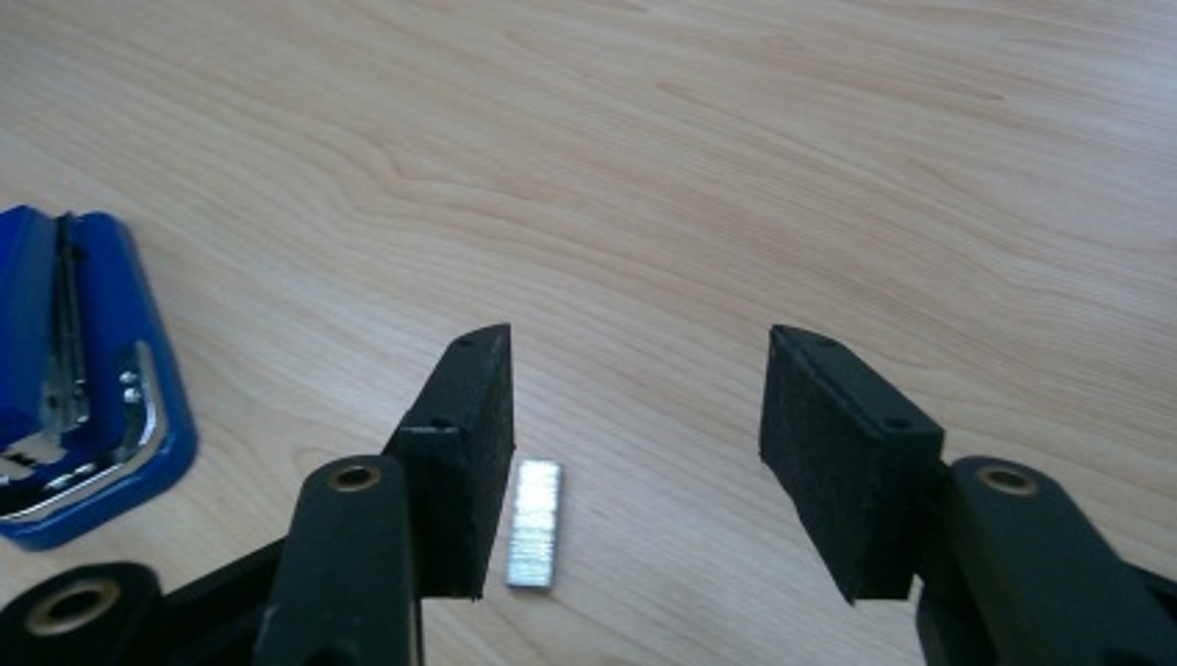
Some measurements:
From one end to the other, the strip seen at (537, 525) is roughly 34mm.
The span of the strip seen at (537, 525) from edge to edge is 13mm.
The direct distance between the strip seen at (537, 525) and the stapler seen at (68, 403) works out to 148mm.
